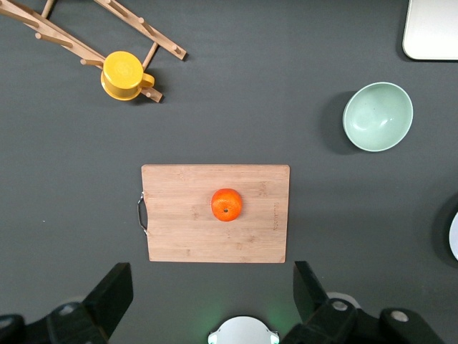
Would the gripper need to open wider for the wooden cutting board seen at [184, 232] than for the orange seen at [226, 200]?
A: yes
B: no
A
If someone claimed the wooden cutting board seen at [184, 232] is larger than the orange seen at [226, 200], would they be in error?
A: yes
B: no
B
